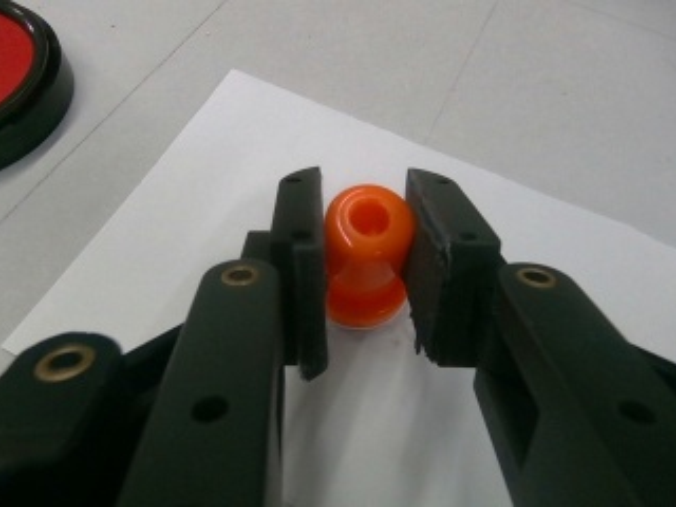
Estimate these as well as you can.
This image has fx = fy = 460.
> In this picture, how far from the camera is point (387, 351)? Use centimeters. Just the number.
11.2
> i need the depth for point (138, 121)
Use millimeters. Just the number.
140
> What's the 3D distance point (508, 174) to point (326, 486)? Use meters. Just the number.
0.103
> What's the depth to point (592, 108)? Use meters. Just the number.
0.160
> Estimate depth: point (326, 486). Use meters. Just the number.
0.097
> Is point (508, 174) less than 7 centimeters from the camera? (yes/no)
no
